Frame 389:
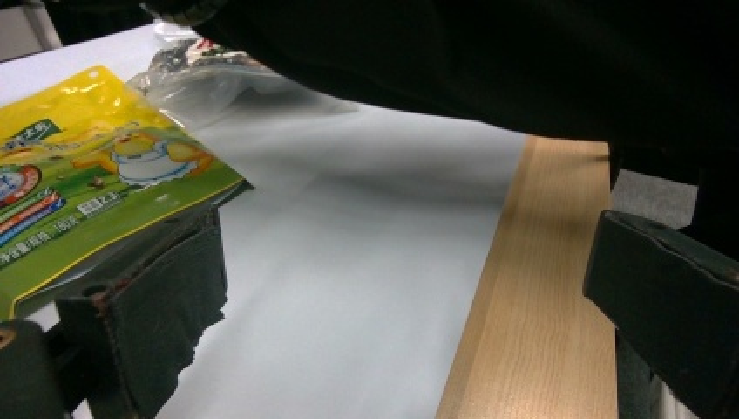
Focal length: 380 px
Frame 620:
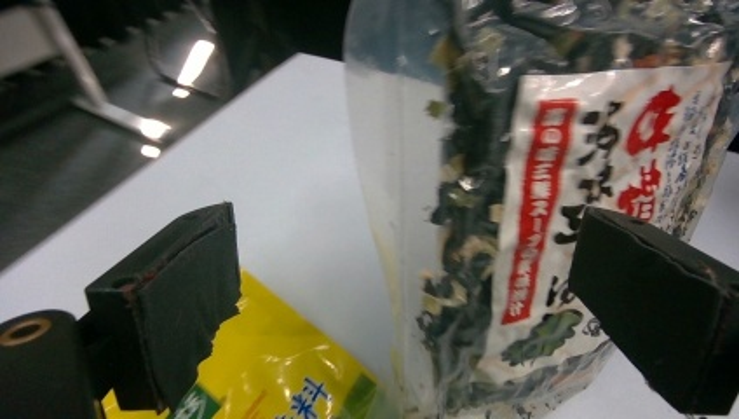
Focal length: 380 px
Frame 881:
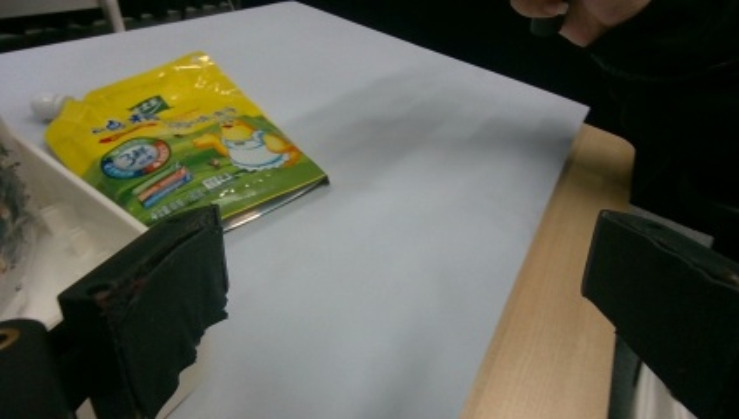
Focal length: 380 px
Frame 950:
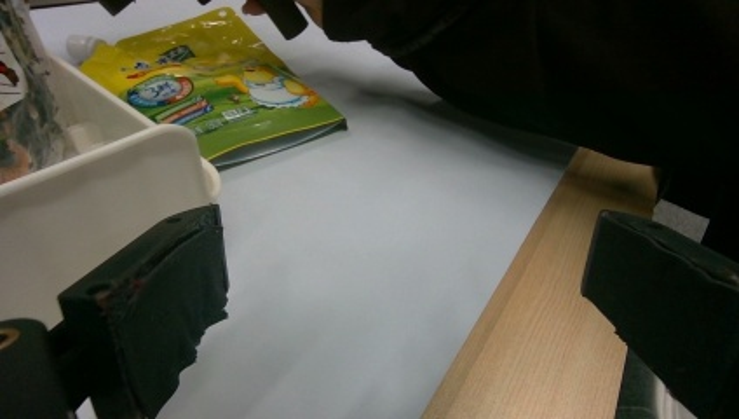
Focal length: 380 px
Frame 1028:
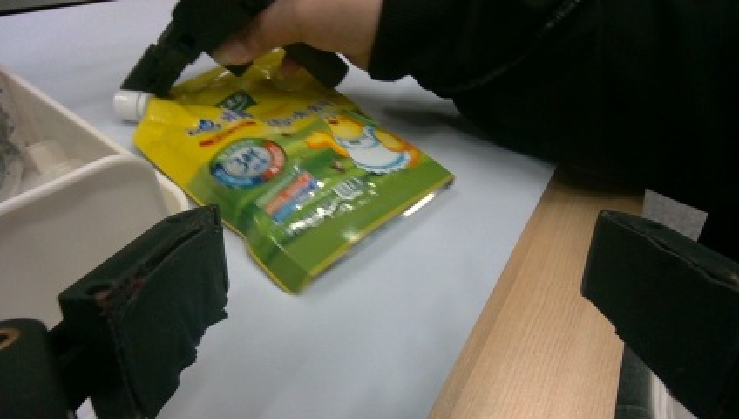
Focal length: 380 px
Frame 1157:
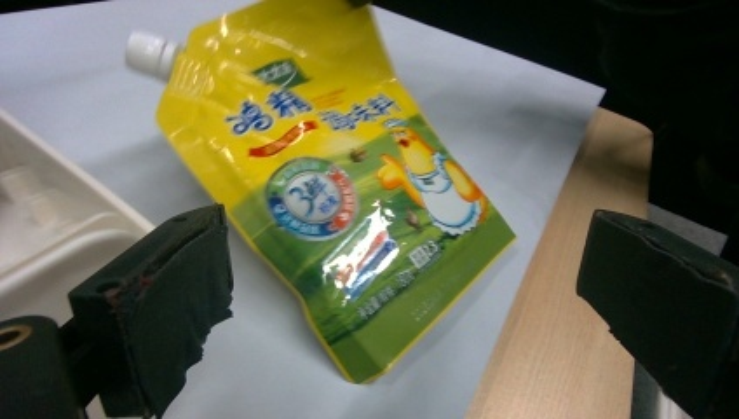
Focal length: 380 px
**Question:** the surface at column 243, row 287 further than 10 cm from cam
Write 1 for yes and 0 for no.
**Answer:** 1

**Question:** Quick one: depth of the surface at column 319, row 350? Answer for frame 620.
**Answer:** The surface at column 319, row 350 sits about 21.1 cm away.

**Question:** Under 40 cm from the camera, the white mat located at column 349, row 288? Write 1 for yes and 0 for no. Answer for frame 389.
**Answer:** 1

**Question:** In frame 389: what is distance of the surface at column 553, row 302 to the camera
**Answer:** The camera is 21.5 cm from the surface at column 553, row 302.

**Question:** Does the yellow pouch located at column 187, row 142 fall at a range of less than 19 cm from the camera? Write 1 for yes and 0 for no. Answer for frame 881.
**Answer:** 0

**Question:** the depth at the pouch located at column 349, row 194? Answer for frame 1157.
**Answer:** The camera is 18.2 cm from the pouch located at column 349, row 194.

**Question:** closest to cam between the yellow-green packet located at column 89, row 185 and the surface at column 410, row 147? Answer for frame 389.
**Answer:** The yellow-green packet located at column 89, row 185 is nearer the lens.

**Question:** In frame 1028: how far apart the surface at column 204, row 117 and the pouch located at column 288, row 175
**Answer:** Roughly 8.1 cm in a straight line.

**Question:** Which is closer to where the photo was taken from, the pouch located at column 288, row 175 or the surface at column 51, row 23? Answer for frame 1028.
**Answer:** the pouch located at column 288, row 175

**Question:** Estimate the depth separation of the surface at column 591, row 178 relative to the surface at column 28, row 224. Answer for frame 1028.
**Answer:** 24.6 cm.

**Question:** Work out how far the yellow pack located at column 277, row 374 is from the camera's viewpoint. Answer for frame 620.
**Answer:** Its depth is about 20.4 cm.

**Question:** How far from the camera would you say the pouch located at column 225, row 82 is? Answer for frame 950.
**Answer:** About 27.1 cm.

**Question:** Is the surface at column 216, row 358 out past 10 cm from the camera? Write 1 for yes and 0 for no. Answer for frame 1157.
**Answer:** 1

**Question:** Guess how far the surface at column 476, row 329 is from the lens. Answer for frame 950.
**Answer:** About 18.9 cm.

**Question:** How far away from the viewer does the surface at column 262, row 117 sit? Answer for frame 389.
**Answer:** 32.1 cm or so.

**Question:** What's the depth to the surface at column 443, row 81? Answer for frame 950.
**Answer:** That's 28.8 cm.

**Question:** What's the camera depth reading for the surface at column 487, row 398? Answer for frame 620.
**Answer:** 15.3 cm from the camera.

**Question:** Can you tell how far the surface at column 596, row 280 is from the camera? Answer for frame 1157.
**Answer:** I'd estimate 8.8 cm.

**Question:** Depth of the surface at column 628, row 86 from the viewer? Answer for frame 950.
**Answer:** Roughly 23.0 cm.

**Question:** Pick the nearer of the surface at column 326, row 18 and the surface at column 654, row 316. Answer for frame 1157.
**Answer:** the surface at column 654, row 316

